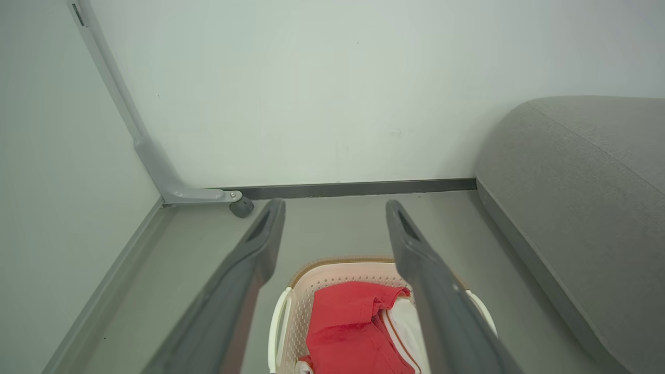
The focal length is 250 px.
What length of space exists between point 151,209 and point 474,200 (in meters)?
0.881

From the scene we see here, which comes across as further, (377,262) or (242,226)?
(242,226)

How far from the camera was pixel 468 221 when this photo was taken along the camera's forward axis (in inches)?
26.77

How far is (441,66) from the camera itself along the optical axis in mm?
535

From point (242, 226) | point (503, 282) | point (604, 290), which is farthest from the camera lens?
point (242, 226)

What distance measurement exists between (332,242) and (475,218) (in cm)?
40.4

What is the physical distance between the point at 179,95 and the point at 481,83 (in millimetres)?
682

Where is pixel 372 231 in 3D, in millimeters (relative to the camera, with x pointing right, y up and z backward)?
(106, -89, -659)

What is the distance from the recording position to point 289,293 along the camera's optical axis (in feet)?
1.240

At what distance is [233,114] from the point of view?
1.896 feet

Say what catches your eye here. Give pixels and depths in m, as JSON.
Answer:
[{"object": "clothing", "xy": [353, 332], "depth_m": 0.380}, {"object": "basket", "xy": [290, 317], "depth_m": 0.378}]

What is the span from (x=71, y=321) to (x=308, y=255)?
44.0 cm

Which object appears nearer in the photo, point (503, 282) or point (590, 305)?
point (590, 305)

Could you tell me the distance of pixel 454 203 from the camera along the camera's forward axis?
28.83 inches

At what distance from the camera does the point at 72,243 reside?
0.403m

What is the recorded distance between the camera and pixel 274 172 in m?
0.694

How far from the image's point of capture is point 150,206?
60.8cm

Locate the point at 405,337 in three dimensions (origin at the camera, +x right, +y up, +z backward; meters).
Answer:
(0.121, -0.232, -0.409)
